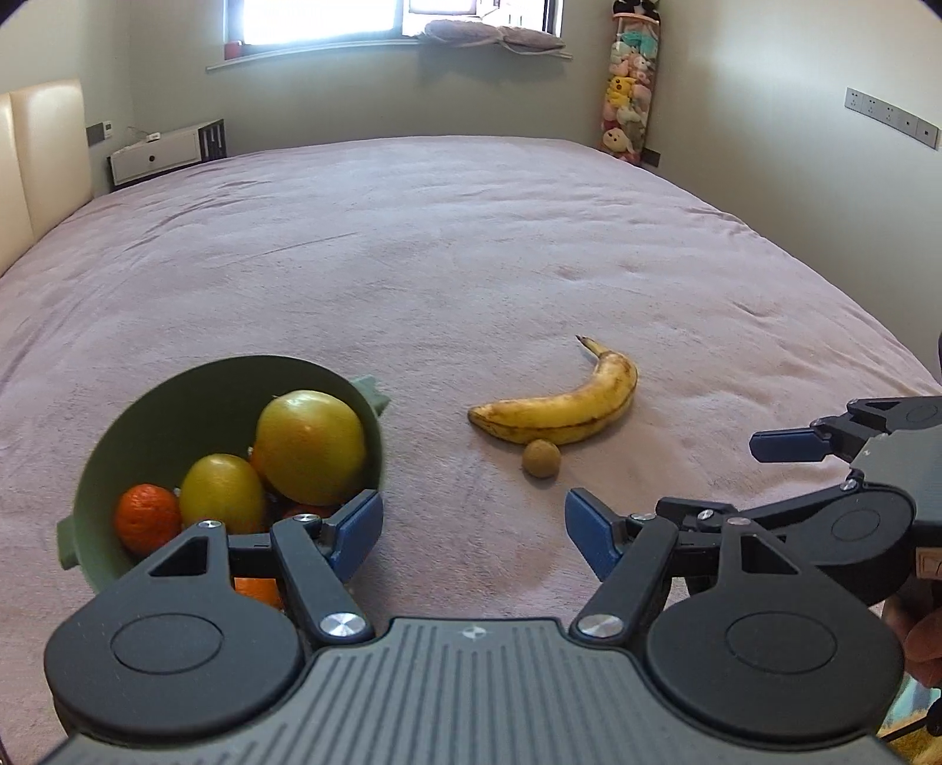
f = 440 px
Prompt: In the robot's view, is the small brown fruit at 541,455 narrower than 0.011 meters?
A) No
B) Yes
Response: A

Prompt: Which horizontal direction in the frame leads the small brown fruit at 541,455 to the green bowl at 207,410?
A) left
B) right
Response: A

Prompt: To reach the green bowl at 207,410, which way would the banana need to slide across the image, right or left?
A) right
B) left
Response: B

